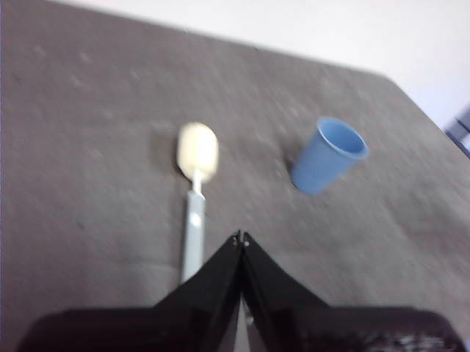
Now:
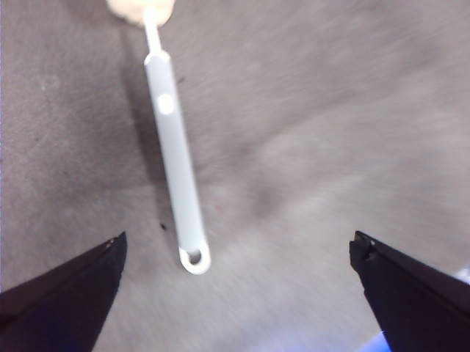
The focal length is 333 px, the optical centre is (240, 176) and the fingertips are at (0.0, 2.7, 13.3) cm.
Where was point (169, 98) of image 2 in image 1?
[198, 218]
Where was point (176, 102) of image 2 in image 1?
[202, 222]
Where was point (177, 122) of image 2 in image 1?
[199, 232]
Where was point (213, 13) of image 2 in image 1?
[232, 185]
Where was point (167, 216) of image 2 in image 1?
[175, 289]
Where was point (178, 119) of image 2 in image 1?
[200, 232]
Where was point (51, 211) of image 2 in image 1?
[102, 264]
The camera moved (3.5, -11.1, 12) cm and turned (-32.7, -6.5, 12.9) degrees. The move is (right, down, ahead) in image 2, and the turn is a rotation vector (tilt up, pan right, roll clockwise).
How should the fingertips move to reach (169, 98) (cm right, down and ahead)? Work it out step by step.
Same point in image 1: (198, 218)
Lens distortion: small
Without the rotation = (198, 218) rotated by (32.7, 6.5, -12.9) degrees = (223, 24)
Disparity in y = 24 - 98 = -74 px
Pixels from centre = 24 - 176 = -152 px
Depth = (focal length * move down - pixels from centre * move ahead) / disparity = (333 * (-11.1) - (-152) * 12) / (-74) = (-3696.3 - (-1824)) / (-74) = -1872.3 / (-74) = 25.3 cm
Right of the camera = (x - centre x) * depth / focal length = (169 - 240) * 25.3 / 333 = -5.4 cm
Down from the camera = (y - centre y) * depth / focal length = (98 - 176) * 25.3 / 333 = -5.9 cm
From the fingertips = (right, down, depth) - fingertips = (-5.4, -5.9, 25.3) - (0.0, 2.7, 13.3) = (-5.4, -8.6, 12.0) cm
Between the fingers? no
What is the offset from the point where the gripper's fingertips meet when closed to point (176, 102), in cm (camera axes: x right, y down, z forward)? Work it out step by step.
Same point in image 1: (202, 222)
Lens distortion: small
Without the rotation = (202, 222) rotated by (32.7, 6.5, -12.9) degrees = (228, 28)
Disparity in y = 28 - 102 = -74 px
Pixels from centre = 28 - 176 = -148 px
Depth = (focal length * move down - pixels from centre * move ahead) / disparity = (333 * (-11.1) - (-148) * 12) / (-74) = (-3696.3 - (-1776)) / (-74) = -1920.3 / (-74) = 25.9 cm
Right of the camera = (x - centre x) * depth / focal length = (176 - 240) * 25.9 / 333 = -5.0 cm
Down from the camera = (y - centre y) * depth / focal length = (102 - 176) * 25.9 / 333 = -5.8 cm
From the fingertips = (right, down, depth) - fingertips = (-5.0, -5.8, 25.9) - (0.0, 2.7, 13.3) = (-5.0, -8.5, 12.6) cm
Between the fingers? no
